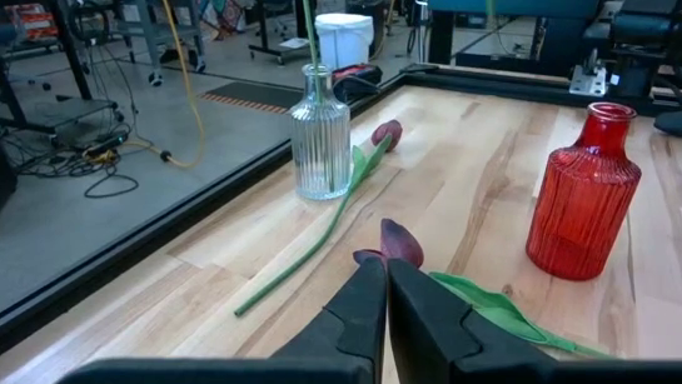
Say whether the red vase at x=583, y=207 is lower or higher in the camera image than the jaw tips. higher
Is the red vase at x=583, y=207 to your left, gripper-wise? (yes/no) no
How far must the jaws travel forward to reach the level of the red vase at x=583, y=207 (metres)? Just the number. 0.171
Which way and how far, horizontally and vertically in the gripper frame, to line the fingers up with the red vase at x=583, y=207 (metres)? right: 0.155 / down: 0.044
